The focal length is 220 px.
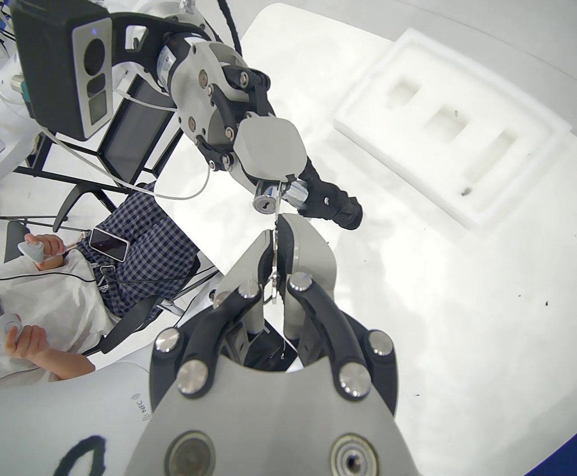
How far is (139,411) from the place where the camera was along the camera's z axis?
268mm

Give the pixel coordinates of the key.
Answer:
(275, 258)

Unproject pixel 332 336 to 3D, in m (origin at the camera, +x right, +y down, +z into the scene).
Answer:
(0.017, 0.033, 0.066)

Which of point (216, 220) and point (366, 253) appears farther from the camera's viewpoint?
point (216, 220)

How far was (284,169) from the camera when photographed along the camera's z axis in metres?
0.15

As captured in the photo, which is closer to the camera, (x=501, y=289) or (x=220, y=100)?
(x=220, y=100)

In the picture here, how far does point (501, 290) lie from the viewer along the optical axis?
0.31m

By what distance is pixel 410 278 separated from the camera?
36.6cm

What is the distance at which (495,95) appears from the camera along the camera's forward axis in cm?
29.5

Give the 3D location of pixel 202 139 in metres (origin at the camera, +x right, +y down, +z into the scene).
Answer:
(-0.063, -0.075, 0.177)

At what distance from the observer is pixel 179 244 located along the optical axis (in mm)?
661

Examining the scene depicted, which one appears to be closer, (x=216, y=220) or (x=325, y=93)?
(x=325, y=93)

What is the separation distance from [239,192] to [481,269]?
0.49 m

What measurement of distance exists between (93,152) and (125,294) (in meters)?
0.87

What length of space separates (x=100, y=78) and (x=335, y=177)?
0.38m

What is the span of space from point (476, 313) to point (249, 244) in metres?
0.44

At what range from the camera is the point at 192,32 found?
17.2cm

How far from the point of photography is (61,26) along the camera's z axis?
0.08 m

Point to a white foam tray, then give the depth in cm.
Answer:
[451,134], 32.7 cm
